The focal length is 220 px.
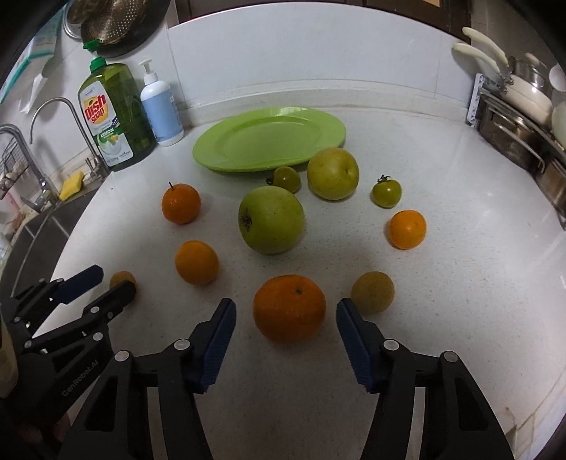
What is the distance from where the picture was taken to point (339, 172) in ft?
0.577

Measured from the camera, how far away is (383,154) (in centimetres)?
26.0

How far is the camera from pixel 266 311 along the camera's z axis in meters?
0.113

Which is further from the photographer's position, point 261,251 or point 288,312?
point 261,251

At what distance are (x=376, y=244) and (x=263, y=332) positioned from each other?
0.381ft

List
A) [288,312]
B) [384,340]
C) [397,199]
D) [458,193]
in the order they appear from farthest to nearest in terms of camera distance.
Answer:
[458,193]
[397,199]
[288,312]
[384,340]

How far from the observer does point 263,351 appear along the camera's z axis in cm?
12.9

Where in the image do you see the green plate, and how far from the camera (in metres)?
[269, 140], 0.292 metres

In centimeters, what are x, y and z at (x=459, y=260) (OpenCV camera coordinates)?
(15.7, 1.5, 15.2)

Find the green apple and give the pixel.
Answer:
(271, 225)

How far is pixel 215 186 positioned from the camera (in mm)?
241

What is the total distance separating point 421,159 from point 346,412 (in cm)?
31.3

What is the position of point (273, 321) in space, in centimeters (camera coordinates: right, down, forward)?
(-0.6, 4.1, 11.0)

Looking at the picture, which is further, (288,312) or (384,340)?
(288,312)

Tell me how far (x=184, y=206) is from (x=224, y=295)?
94 millimetres

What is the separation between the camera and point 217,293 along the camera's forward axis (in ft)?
0.515

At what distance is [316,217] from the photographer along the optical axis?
195 mm

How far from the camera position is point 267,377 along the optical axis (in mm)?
118

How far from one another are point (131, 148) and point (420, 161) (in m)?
0.486
